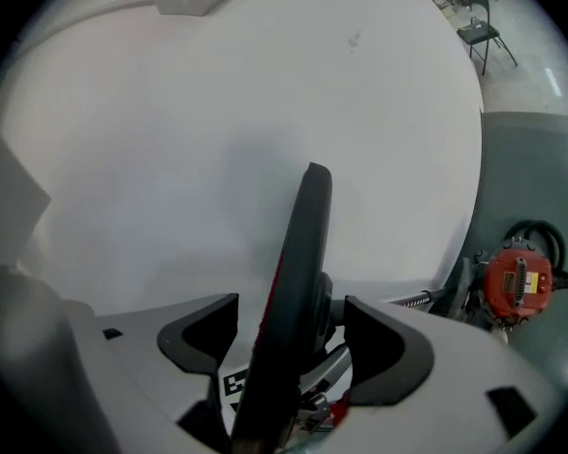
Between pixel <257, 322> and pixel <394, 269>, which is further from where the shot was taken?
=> pixel <394, 269>
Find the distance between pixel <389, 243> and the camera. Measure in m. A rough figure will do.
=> 0.25 m
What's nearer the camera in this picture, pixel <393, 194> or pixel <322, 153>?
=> pixel <322, 153>
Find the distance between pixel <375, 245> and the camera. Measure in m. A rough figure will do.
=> 0.24 m
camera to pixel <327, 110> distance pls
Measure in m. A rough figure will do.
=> 0.16 m
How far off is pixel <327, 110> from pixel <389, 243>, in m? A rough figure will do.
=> 0.26 m
